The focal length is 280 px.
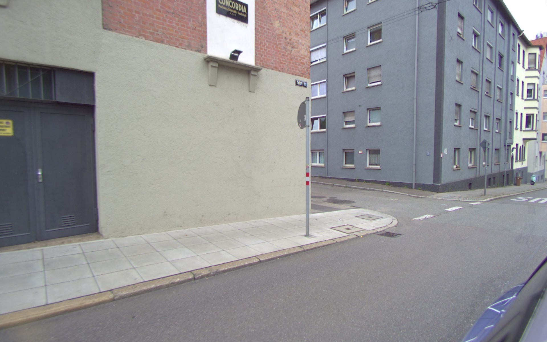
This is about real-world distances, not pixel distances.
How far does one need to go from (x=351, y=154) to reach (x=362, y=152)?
1.10 meters

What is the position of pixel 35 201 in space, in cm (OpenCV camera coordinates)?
(-392, 55, 474)

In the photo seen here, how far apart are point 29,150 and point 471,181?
22780 mm

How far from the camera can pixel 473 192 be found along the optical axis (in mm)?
16610

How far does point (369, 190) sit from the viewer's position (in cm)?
1621

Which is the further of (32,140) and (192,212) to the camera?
(192,212)

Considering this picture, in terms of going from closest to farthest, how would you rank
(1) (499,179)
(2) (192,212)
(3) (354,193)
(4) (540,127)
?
(2) (192,212) < (3) (354,193) < (1) (499,179) < (4) (540,127)

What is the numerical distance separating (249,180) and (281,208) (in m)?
1.41

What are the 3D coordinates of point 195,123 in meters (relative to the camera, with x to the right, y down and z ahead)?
(-1.66, -0.94, 6.30)

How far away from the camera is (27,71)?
183 inches

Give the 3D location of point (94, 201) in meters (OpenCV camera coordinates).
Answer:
(-3.28, 0.60, 5.28)

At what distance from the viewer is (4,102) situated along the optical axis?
4.46 meters

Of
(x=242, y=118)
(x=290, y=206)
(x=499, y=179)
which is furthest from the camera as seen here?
(x=499, y=179)

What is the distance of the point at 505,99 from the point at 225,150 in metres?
28.6

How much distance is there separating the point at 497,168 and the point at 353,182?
574 inches

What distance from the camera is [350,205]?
11703 millimetres

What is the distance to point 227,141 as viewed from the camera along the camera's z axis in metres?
6.84

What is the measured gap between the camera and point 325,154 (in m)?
22.2

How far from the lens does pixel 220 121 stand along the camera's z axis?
6.69m

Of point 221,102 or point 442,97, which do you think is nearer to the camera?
point 221,102

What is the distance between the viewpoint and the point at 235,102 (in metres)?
6.95

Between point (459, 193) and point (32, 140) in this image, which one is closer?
point (32, 140)

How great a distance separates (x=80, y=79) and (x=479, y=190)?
2207 centimetres
